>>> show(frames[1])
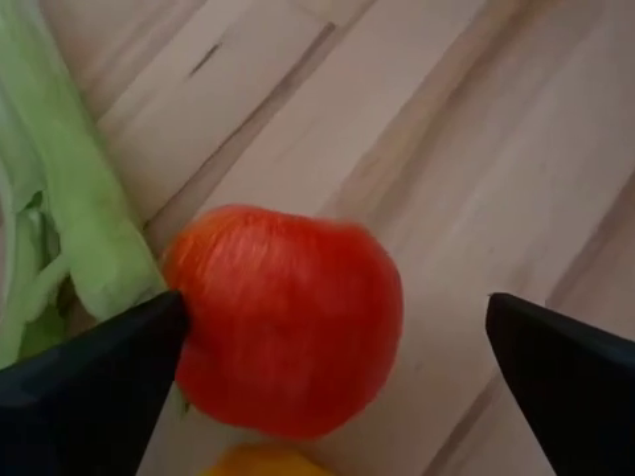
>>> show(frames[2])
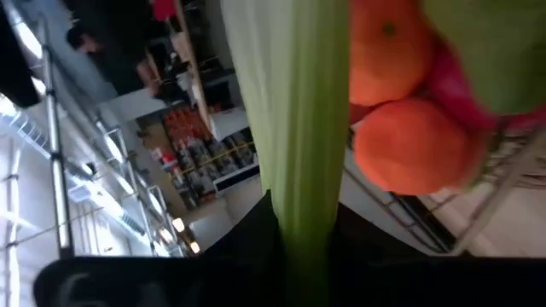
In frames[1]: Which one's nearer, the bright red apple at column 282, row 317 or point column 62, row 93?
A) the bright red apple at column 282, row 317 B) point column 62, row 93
A) the bright red apple at column 282, row 317
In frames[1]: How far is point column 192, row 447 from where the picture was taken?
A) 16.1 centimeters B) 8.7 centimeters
A) 16.1 centimeters
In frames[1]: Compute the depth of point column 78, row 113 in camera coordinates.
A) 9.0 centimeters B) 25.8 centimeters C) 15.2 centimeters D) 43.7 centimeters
C) 15.2 centimeters
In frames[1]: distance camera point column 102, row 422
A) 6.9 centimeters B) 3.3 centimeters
A) 6.9 centimeters
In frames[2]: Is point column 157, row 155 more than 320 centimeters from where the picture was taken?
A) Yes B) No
A) Yes
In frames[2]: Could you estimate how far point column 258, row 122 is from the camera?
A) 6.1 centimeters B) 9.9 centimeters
B) 9.9 centimeters
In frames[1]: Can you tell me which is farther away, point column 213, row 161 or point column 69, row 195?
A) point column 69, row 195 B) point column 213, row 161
B) point column 213, row 161
